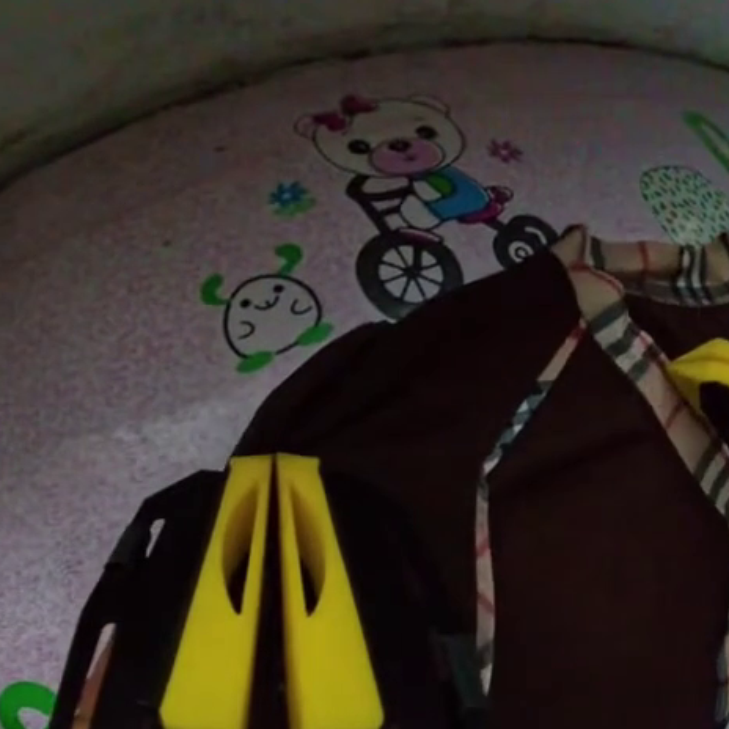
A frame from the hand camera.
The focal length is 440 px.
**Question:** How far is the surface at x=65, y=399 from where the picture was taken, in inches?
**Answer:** 8.0 in

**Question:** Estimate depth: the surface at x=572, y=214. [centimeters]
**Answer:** 30.1 cm

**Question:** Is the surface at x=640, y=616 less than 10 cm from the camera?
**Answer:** no

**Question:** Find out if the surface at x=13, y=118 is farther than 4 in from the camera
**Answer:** yes

